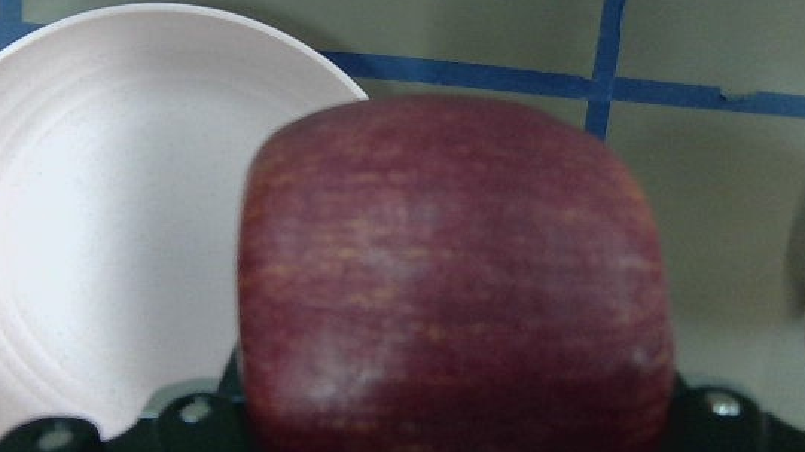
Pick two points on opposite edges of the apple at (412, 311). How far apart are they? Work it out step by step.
Real size ≈ 6.5 cm
Opposite edges: (240, 315), (667, 307)
Apparent size = √((667 - 240)² + (315 - 307)²) = 427 px
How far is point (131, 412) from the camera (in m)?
0.297
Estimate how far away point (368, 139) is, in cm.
10.8
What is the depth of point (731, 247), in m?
0.320
